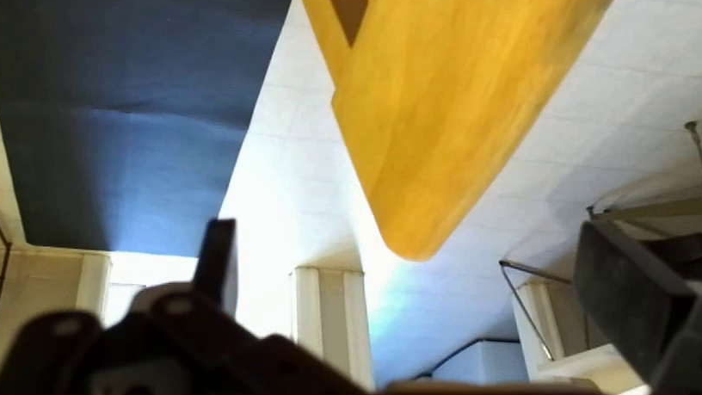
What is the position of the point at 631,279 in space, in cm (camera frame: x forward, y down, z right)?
(14.1, 1.7, 5.9)

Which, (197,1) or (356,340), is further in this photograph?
(356,340)

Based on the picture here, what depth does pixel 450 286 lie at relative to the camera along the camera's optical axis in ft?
9.825

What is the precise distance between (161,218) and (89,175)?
0.356 meters

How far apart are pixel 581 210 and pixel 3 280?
2.197 m

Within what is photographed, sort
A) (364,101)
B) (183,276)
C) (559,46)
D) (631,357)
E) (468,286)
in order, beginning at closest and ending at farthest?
1. (631,357)
2. (559,46)
3. (364,101)
4. (183,276)
5. (468,286)

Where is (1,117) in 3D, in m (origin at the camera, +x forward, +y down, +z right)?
(1.722, -0.229, -1.005)

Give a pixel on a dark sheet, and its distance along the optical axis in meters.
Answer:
(127, 30), 1.475 meters

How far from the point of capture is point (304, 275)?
110.72 inches

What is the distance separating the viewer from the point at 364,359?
9.160ft

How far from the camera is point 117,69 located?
1.586 metres

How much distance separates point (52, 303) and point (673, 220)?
92.86 inches

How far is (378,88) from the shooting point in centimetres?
27.8

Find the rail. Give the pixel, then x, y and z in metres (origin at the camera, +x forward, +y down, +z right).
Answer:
(471,71), at (0.210, -0.042, 0.039)

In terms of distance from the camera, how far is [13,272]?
2.425 meters

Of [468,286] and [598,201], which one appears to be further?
[468,286]

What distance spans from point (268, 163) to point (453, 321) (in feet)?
5.759

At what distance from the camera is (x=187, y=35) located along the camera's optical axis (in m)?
1.503

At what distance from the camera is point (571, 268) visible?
2865mm
